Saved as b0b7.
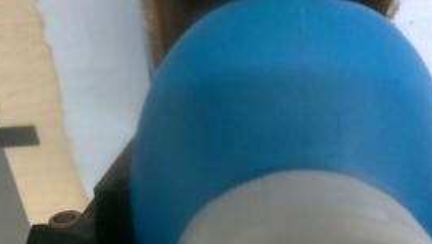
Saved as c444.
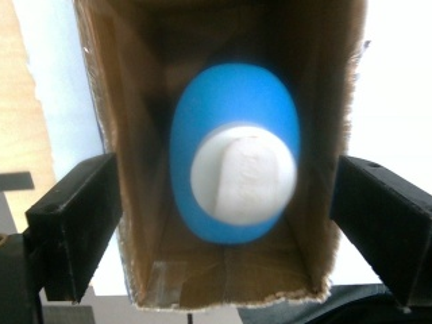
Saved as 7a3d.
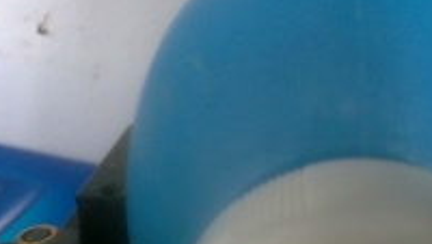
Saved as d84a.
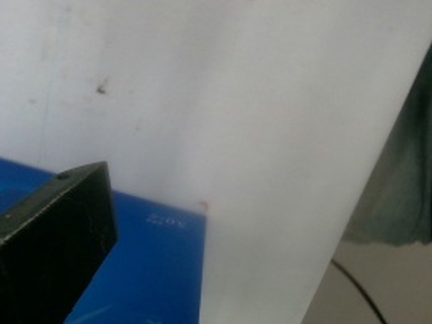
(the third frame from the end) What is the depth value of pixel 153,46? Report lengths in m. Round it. Close to 0.21 m.
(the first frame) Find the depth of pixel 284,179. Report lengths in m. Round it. About 0.07 m from the camera.
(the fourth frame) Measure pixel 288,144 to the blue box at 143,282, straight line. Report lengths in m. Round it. Best guess: 0.17 m.
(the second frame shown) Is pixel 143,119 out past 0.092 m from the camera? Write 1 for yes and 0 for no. 1
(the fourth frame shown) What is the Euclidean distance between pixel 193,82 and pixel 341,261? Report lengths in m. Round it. About 1.00 m apart.
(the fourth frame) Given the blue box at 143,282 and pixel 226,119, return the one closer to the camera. The blue box at 143,282, it seems.
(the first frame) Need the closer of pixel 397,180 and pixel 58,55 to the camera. Pixel 397,180, by the look of it.
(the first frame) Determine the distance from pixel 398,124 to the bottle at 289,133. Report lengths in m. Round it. roughly 0.03 m
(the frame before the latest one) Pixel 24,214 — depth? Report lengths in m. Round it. That's 0.26 m.
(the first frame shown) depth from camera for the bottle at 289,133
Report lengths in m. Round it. I'd say 0.08 m.
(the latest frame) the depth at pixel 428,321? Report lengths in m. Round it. Approximately 1.20 m.
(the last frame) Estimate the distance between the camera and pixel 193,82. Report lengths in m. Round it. Around 0.29 m.
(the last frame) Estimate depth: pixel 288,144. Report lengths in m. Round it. It's roughly 0.31 m from the lens.
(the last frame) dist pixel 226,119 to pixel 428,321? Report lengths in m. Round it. My estimate is 1.34 m.
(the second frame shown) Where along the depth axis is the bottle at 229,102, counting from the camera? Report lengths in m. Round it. It's 0.10 m away.
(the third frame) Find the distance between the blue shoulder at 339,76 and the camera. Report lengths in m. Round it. About 0.08 m from the camera.
